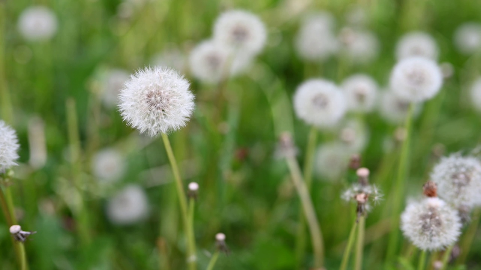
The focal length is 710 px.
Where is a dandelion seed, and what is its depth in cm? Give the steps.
Location: (156, 101)
Edge pixels: (120, 102), (192, 100)
Span in pixels = √((192 - 120)² + (102 - 100)²) = 72 px
Real span ≈ 4.5 cm
Depth = focal length × real span / span in pixels = 710 × 4.5 / 72 = 44.4 cm
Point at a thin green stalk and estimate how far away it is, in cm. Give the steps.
Location: (399, 189)
Edge pixels: (386, 266), (412, 104)
Span in pixels = √((412 - 386)² + (266 - 104)²) = 164 px
Real span ≈ 13.2 cm
Depth = focal length × real span / span in pixels = 710 × 13.2 / 164 = 57.1 cm
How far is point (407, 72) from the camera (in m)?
0.54
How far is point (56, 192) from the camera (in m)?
0.67
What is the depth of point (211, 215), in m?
0.62
